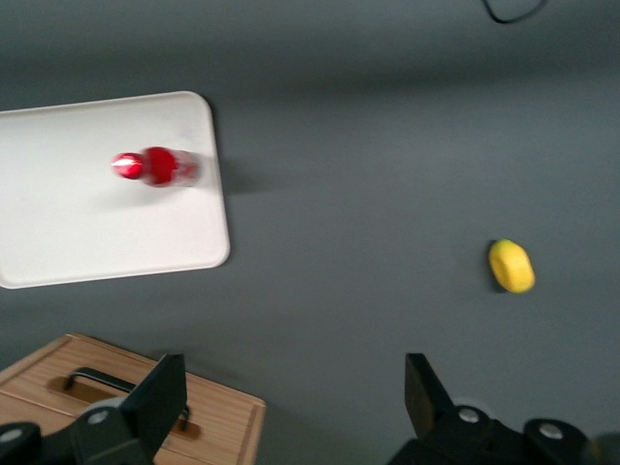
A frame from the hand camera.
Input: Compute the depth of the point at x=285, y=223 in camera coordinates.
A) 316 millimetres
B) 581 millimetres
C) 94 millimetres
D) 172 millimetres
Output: B) 581 millimetres
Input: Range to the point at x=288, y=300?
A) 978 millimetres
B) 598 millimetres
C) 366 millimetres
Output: B) 598 millimetres
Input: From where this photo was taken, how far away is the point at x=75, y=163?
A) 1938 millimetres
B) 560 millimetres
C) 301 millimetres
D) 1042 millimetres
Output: B) 560 millimetres
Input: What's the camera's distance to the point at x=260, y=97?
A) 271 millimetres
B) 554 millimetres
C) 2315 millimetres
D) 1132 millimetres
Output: B) 554 millimetres
